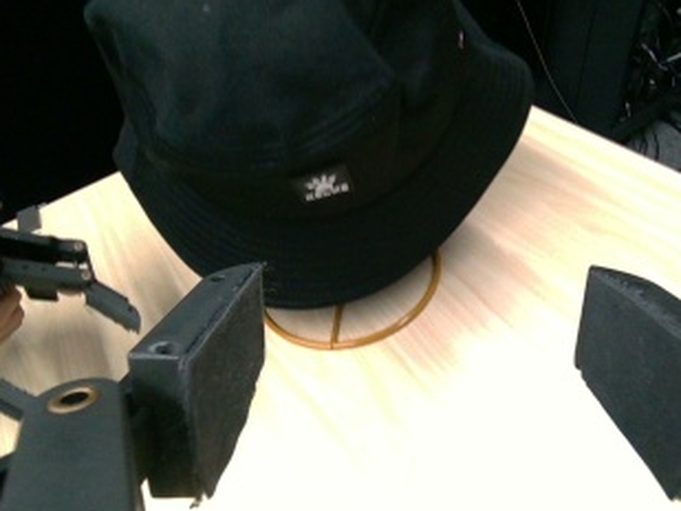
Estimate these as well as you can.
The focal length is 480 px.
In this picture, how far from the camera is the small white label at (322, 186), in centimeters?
25.9 centimeters
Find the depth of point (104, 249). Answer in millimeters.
487 millimeters
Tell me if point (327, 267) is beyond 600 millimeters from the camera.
No
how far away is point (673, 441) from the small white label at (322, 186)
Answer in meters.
0.210 meters
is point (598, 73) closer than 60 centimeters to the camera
No
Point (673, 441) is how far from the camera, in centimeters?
6.9 centimeters
